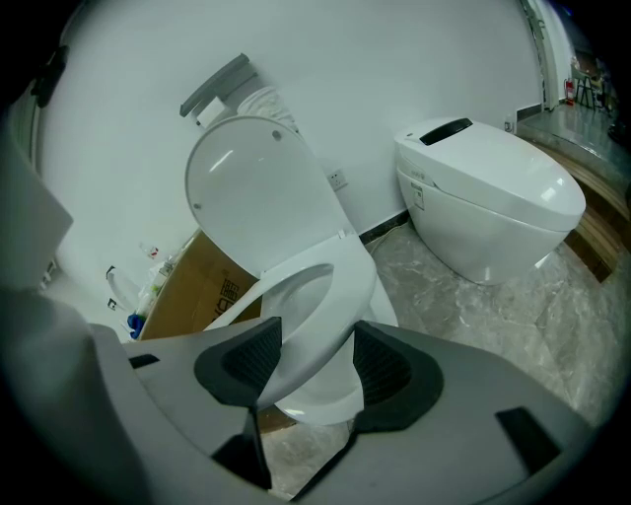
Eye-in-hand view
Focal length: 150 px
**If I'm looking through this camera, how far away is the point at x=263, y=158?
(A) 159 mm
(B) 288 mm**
B

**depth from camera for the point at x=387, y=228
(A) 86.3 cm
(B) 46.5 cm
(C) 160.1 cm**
A

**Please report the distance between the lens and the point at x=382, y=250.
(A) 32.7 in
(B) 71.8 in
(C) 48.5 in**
A

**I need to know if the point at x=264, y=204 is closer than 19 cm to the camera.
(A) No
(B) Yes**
A

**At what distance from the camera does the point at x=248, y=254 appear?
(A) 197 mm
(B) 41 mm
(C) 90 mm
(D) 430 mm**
D

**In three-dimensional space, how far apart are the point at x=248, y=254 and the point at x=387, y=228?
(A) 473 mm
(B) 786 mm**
B

